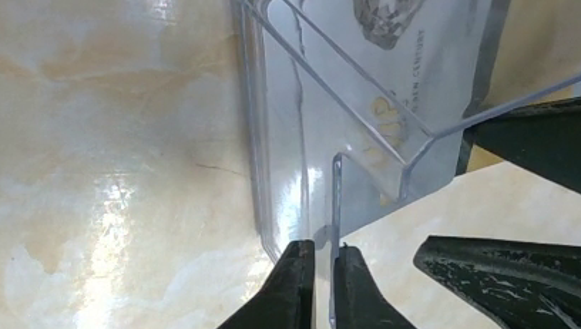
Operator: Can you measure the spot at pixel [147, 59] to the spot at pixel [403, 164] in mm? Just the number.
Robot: 89
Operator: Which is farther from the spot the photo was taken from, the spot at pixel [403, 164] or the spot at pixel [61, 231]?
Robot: spot at pixel [403, 164]
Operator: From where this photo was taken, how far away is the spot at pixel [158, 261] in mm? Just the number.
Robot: 174
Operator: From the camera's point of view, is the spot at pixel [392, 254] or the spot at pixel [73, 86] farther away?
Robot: spot at pixel [392, 254]
